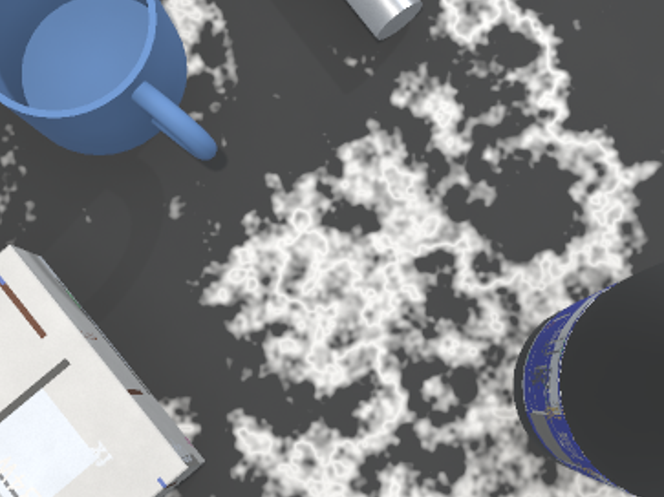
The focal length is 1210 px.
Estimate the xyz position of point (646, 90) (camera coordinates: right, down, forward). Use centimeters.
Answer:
(14.7, -7.4, 55.9)

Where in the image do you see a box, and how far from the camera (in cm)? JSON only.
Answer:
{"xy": [44, 406], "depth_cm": 50.5}

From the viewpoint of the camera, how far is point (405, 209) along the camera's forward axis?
0.557 metres

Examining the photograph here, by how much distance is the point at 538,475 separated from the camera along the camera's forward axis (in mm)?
541

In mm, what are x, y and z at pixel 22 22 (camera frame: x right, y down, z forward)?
(-142, -104, 555)

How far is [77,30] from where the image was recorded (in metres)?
0.571

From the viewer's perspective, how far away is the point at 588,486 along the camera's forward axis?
1.769 feet

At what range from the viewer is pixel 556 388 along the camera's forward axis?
1.323 ft

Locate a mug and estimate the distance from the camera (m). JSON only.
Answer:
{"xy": [79, 44], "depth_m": 0.570}

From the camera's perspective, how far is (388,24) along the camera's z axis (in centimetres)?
54.7

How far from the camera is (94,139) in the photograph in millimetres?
534

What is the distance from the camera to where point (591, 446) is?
14.32 inches
